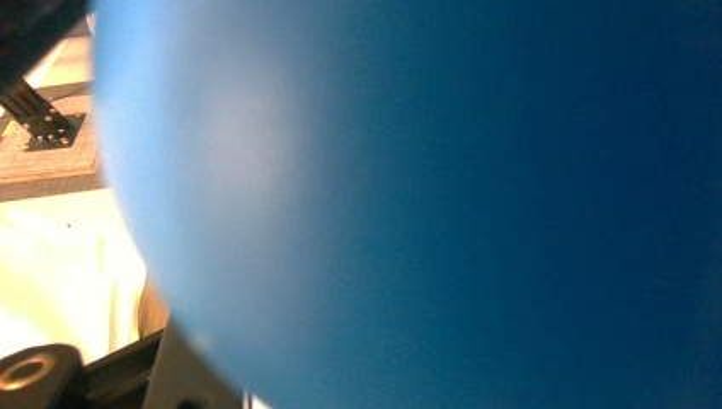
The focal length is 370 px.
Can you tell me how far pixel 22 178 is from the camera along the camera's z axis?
1.436m

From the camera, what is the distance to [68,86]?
1.852 meters

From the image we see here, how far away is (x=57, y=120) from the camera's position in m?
1.538

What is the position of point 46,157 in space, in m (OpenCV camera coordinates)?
(-1.279, -0.189, 1.498)

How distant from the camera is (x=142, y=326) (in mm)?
376

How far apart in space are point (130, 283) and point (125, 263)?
3.0 centimetres

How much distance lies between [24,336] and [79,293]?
0.069m

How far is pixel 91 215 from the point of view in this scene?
4.213 ft

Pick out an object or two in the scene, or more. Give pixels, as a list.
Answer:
- bottle (443, 205)

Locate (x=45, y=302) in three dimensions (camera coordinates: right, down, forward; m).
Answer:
(-0.263, 0.082, 0.307)

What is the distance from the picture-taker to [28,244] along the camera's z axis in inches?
13.84

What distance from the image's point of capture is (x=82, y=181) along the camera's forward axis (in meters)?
1.415

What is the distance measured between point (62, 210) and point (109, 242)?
3.842 ft

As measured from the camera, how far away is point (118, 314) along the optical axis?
1.150 ft
